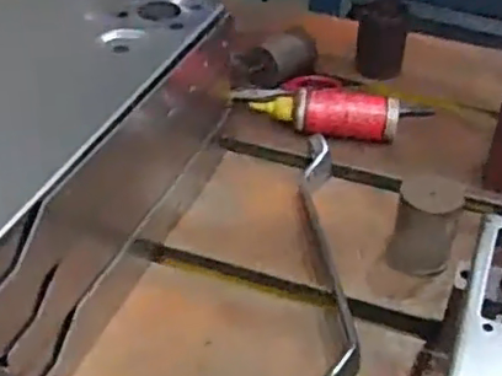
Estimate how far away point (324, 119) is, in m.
0.653
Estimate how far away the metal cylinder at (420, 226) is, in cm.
54.0
